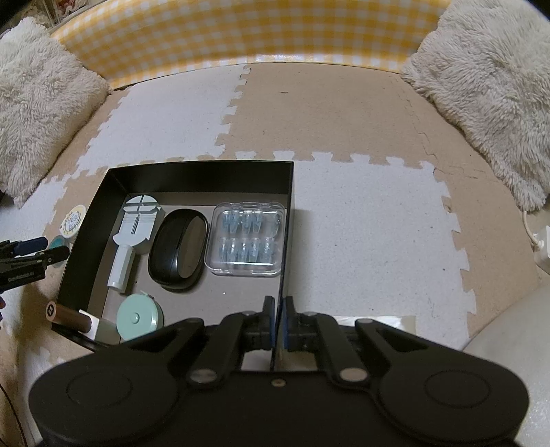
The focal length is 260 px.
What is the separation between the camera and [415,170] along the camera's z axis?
0.29 meters

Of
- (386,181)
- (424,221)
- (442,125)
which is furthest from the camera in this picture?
(442,125)

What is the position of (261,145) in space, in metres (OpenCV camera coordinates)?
(-0.025, -0.118, 0.314)

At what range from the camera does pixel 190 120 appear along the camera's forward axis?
35.5cm

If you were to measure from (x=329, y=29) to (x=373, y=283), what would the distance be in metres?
0.45

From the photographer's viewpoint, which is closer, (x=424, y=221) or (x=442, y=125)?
(x=424, y=221)

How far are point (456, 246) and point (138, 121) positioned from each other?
521 millimetres

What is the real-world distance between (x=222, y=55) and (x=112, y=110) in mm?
264

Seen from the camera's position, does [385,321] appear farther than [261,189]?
No

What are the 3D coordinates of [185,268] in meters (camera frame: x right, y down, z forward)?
(-0.083, 0.026, 0.213)

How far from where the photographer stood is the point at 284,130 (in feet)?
1.07

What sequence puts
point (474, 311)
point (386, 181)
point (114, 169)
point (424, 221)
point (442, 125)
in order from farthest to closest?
point (442, 125) > point (386, 181) > point (424, 221) > point (114, 169) > point (474, 311)

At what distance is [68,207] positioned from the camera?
0.29 metres

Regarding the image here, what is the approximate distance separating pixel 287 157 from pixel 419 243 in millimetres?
183

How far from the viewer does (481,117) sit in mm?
262

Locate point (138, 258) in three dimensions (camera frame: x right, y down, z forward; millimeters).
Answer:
(-153, 21, 244)

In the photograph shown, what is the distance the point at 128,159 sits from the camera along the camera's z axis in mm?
327

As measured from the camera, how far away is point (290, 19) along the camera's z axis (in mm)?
338

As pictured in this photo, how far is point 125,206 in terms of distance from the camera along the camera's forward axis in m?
0.25

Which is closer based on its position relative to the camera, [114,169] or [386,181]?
[114,169]

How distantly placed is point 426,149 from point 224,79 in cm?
37.4

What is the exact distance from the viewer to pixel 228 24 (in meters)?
0.35

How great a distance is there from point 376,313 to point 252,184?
0.538ft
